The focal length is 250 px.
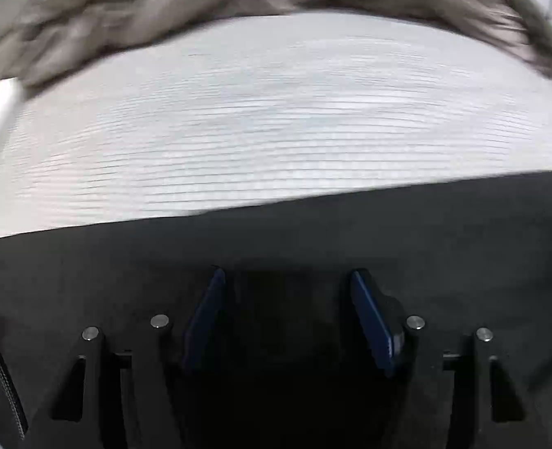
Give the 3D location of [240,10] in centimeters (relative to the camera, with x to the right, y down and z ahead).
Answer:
(-7.5, -41.3, 35.8)

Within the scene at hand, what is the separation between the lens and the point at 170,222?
169 millimetres

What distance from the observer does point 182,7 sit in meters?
0.31

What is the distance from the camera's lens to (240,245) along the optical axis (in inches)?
6.19

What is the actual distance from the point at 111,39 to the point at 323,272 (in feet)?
1.93

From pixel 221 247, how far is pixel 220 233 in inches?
0.40

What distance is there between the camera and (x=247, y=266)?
0.15 metres

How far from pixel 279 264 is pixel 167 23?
49.2 centimetres

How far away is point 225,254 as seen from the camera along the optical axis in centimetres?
15.4

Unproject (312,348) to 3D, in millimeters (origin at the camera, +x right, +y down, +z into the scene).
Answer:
(19, 66, 123)

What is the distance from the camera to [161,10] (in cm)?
31.1

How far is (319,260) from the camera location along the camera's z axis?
0.15 m

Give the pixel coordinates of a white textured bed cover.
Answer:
(293, 113)

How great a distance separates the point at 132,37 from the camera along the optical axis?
349 millimetres

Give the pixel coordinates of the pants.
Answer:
(334, 228)
